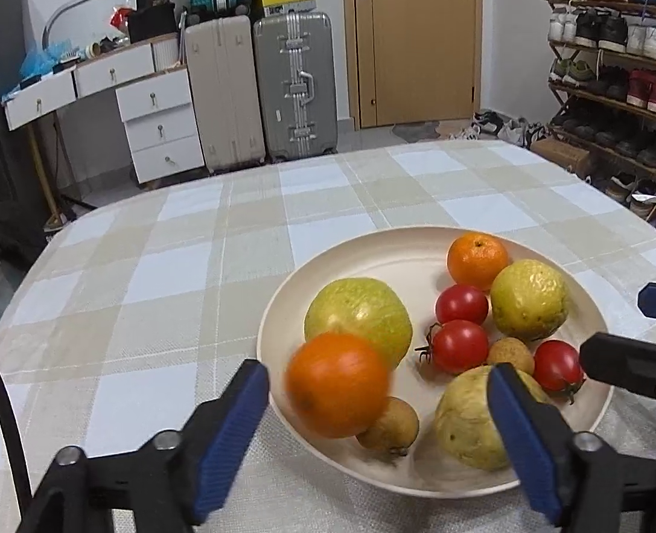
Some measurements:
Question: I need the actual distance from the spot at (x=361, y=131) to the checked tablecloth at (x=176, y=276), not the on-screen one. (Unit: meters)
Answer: Measured in 3D, the distance from the spot at (x=361, y=131) to the checked tablecloth at (x=176, y=276) is 2.31 m.

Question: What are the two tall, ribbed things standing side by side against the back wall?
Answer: Suitcases

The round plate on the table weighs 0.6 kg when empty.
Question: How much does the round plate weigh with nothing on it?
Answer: 0.6 kg

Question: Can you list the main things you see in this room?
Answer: Plate of fruit and tomatoes, checked tablecloth, gripper fingers, suitcases, white drawers, door, shoe rack with shoes

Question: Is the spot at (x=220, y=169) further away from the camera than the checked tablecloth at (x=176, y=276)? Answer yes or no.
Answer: Yes.

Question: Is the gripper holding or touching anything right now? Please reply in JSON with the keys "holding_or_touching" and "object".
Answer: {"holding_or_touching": false, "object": null}

